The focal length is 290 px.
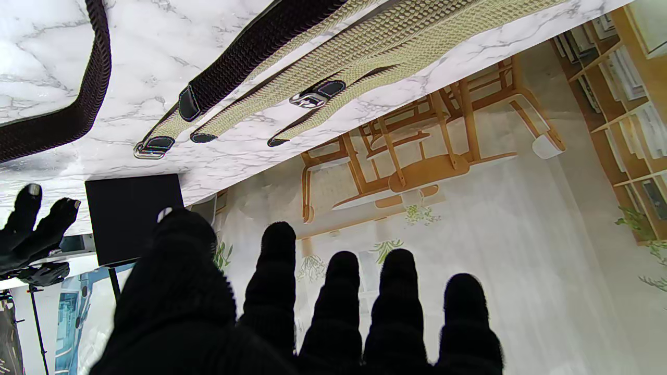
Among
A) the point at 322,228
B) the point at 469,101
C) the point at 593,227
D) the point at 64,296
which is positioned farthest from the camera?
the point at 64,296

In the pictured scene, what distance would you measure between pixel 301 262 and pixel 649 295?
0.69 meters

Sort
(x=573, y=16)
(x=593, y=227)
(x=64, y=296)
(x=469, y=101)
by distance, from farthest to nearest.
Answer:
(x=64, y=296) > (x=469, y=101) > (x=593, y=227) > (x=573, y=16)

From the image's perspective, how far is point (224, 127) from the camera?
1.309 feet

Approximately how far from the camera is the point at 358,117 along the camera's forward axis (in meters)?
0.51

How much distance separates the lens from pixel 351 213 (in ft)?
2.35

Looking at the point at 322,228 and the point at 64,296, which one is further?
the point at 64,296

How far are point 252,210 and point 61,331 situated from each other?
2995 mm

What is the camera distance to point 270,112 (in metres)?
0.40

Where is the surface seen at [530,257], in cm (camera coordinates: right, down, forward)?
(39.9, 11.4, 55.6)

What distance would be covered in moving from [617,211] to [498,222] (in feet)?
0.65

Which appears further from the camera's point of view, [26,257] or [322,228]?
[322,228]

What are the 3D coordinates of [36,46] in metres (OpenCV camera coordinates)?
(-0.211, -0.111, 0.202)

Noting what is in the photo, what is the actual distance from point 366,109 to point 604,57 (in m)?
0.50

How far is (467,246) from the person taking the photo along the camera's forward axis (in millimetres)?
602

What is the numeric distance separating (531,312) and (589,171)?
29.5 centimetres

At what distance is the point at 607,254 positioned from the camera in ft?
1.68

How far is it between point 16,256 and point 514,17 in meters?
0.64

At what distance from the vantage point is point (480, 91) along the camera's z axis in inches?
24.73

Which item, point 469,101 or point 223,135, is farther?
point 469,101

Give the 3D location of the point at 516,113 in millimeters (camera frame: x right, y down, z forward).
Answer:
(400, -181, 600)

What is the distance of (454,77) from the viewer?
436mm

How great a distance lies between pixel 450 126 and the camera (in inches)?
25.52
